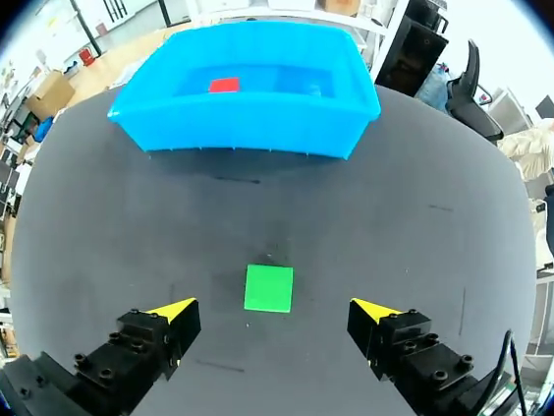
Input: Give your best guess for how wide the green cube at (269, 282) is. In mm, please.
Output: 28 mm.
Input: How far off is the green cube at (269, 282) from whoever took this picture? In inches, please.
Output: 5.0 in.
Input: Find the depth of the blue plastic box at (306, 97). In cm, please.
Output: 11.5 cm.
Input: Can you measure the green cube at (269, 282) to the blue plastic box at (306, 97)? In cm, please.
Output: 12.1 cm.
